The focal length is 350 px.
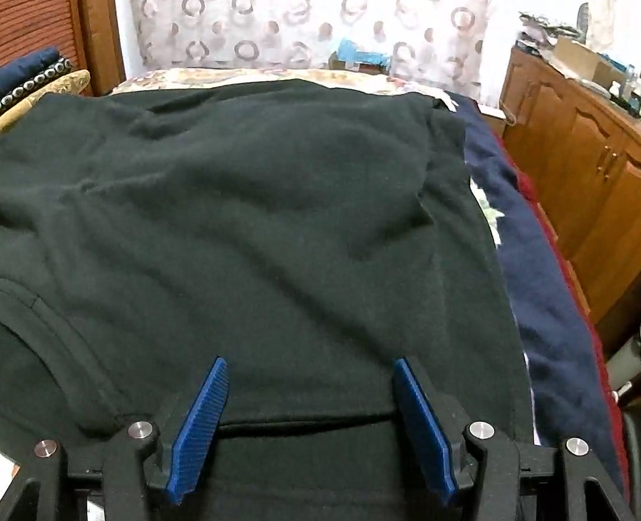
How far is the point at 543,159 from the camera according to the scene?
1.317 metres

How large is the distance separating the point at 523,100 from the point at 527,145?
0.888ft

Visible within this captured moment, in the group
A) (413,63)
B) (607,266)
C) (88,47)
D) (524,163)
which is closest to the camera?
(607,266)

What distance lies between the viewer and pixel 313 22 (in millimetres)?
1700

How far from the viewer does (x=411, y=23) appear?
1606 mm

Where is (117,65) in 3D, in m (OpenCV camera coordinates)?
(-1.295, -1.273, 1.712)

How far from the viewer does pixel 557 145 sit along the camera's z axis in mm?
1193

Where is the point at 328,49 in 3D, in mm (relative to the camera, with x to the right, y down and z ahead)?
(49, -1252, 1810)

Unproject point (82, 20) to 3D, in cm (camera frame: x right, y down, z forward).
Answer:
(-96.5, -99.9, 92.0)

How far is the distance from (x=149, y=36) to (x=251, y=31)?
73.5 cm

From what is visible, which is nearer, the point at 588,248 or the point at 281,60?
the point at 588,248

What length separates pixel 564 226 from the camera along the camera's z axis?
3.767 feet

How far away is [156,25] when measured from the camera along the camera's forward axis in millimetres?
1727

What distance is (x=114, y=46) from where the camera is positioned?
1.618 m

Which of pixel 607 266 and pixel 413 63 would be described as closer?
pixel 607 266

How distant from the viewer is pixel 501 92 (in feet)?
5.784

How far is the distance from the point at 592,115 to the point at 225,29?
1998 mm

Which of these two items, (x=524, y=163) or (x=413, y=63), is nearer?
(x=524, y=163)

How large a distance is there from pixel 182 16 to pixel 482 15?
1.801 m

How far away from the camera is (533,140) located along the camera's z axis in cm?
140.4

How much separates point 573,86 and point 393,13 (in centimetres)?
107.7

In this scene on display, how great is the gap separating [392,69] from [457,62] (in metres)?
0.398

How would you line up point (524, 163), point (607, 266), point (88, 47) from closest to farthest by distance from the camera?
point (607, 266)
point (88, 47)
point (524, 163)
